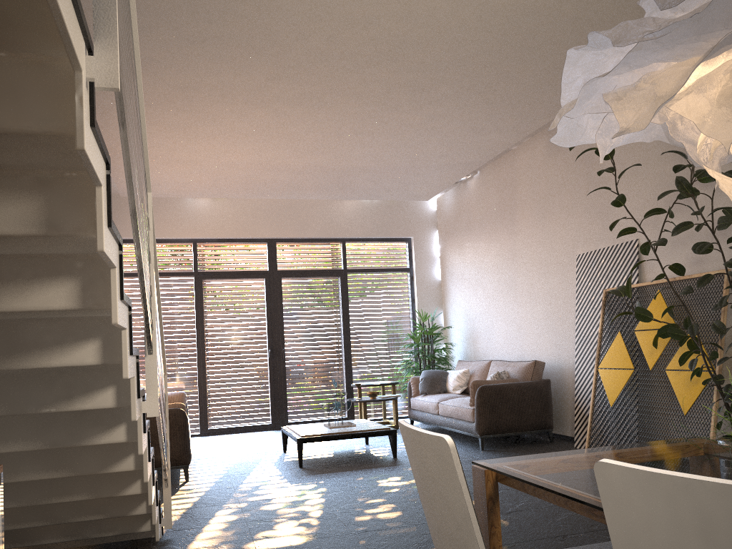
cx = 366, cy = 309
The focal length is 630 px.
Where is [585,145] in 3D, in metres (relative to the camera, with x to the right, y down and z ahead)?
(2.27, -1.70, 6.55)

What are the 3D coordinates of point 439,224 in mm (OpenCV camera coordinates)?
(1196, -1380, 10332)

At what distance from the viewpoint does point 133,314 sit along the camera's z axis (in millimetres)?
9166

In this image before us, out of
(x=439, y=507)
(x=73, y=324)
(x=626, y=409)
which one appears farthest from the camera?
(x=626, y=409)

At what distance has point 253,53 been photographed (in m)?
4.80

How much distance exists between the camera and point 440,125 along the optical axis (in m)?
6.60

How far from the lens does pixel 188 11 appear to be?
4.17 m

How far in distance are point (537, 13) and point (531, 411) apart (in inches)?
159

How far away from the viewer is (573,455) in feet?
7.47

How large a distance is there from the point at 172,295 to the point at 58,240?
25.9 feet

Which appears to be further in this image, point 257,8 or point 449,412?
point 449,412

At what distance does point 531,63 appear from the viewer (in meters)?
5.25

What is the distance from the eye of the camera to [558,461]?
2187 millimetres

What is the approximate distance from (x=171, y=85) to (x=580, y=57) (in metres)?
4.41

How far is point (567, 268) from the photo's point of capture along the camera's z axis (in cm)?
694

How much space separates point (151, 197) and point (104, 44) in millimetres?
1475

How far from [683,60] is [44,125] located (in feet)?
4.81

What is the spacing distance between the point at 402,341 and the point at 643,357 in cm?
507

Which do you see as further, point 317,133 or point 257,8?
point 317,133

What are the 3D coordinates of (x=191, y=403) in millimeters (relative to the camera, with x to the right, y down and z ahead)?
(-2565, 1382, 9288)

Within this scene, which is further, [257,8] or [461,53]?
[461,53]

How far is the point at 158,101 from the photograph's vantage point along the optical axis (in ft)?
18.4

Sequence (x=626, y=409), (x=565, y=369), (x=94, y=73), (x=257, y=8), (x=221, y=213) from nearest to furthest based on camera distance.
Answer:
(x=94, y=73)
(x=257, y=8)
(x=626, y=409)
(x=565, y=369)
(x=221, y=213)
